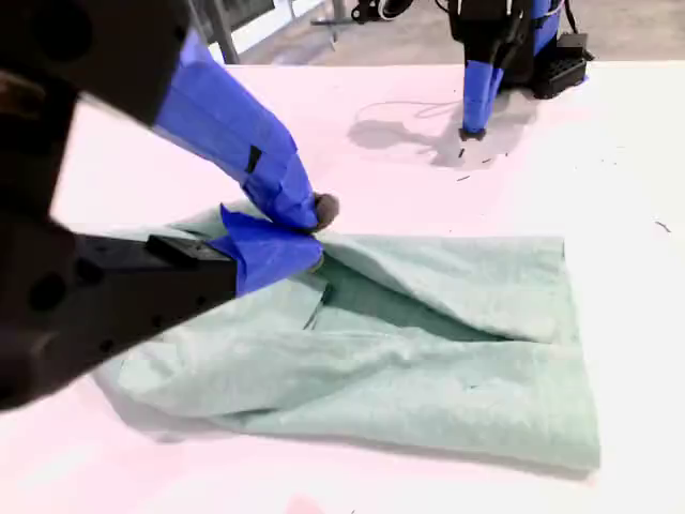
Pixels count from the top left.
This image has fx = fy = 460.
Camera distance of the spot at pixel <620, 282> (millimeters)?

260

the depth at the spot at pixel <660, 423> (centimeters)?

18.8

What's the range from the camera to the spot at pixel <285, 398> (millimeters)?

201

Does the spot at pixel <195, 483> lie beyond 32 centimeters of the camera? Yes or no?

no

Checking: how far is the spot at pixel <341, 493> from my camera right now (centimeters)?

17.6

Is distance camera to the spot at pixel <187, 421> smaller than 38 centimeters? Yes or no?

yes

